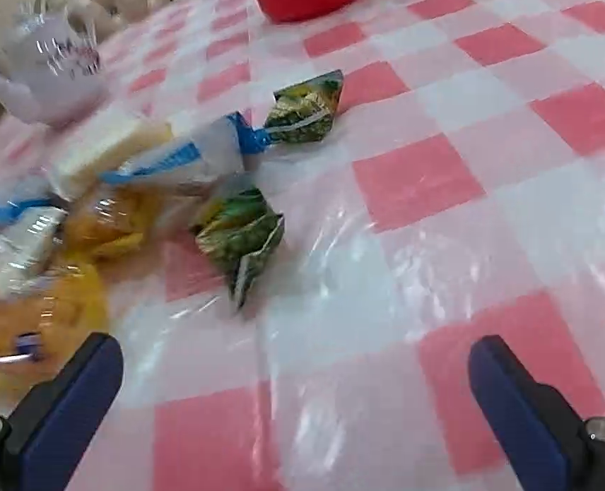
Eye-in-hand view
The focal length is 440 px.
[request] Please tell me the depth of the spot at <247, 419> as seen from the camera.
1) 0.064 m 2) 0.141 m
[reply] 2
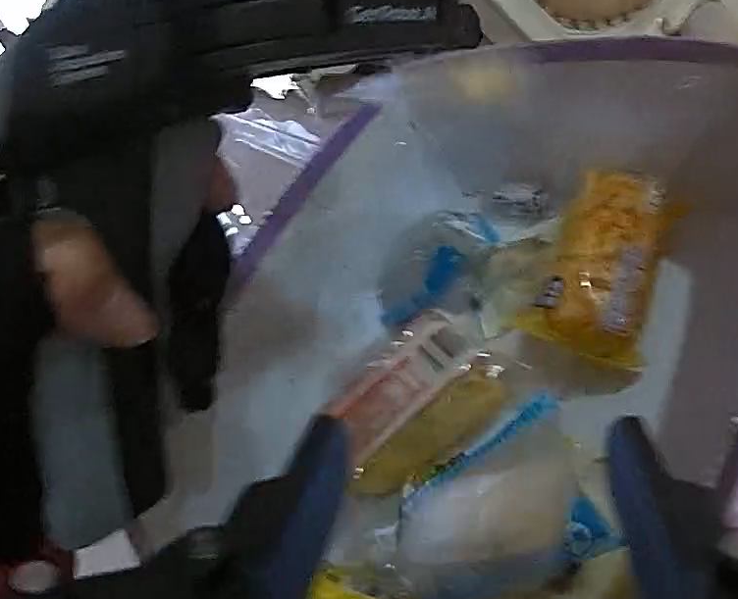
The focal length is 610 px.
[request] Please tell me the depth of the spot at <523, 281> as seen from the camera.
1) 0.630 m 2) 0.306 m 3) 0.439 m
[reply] 2
